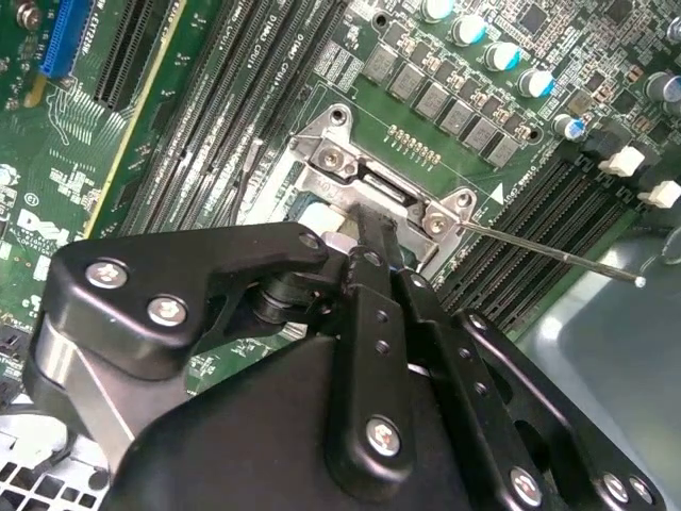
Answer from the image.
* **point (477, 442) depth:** 7.1 cm.
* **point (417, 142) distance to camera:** 15.2 cm.
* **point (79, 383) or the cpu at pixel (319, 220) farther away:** The cpu at pixel (319, 220).
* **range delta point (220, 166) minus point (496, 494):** 9.0 cm.
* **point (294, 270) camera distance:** 10.7 cm.
